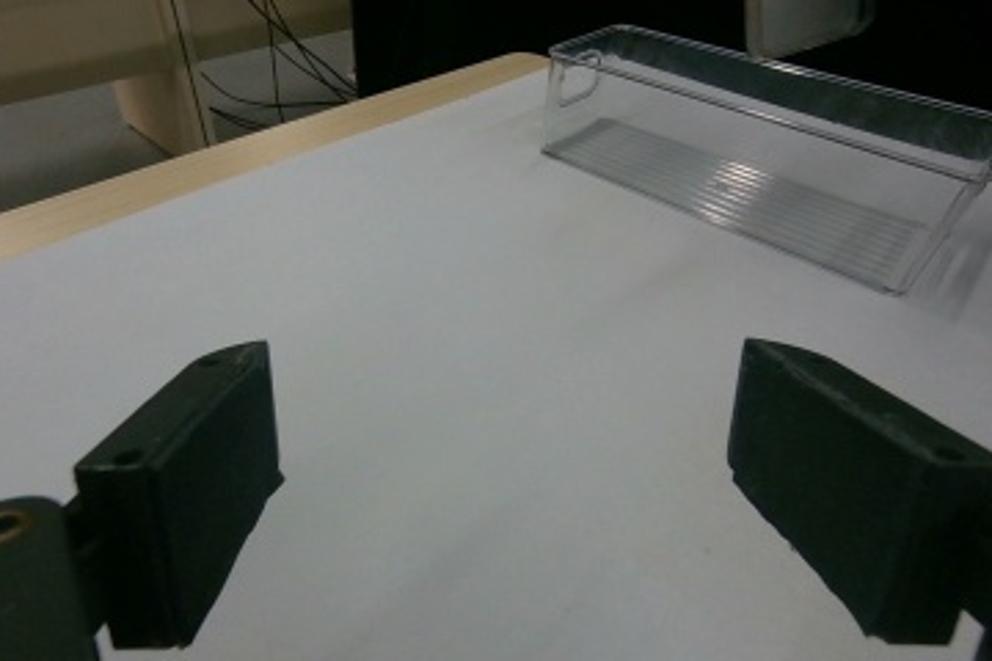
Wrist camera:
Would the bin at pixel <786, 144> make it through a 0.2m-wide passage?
yes
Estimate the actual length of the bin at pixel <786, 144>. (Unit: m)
The maximum extent of the bin at pixel <786, 144> is roughly 0.250m.
